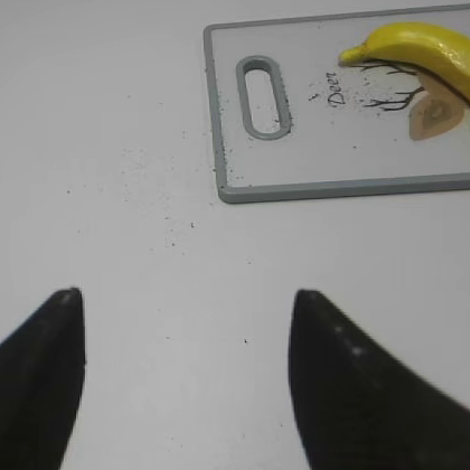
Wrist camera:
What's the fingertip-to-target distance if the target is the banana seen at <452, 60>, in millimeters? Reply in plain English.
From the end effector fingertips to the banana seen at <452, 60> it is 436mm.

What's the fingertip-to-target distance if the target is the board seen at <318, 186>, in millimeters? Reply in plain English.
From the end effector fingertips to the board seen at <318, 186> it is 317mm.

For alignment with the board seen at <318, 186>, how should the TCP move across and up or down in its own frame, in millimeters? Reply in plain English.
The in-plane displacement from the gripper axis to the board seen at <318, 186> amounts to 104mm to the right and 75mm down.

